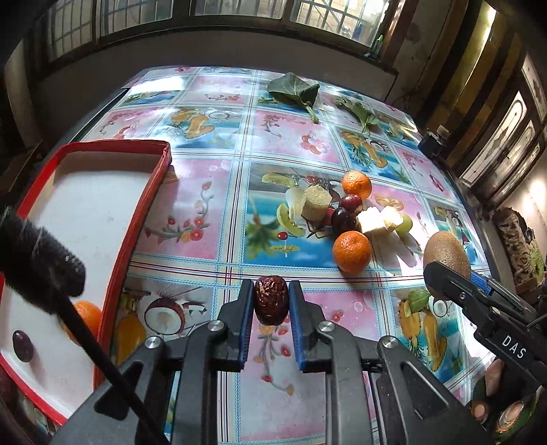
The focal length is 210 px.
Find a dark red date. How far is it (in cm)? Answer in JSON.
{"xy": [270, 300], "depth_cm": 11.1}
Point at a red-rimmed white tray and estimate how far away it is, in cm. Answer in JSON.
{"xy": [137, 219], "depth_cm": 14.4}
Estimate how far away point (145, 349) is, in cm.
6.0
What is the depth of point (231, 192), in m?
0.21
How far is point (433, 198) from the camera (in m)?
0.30
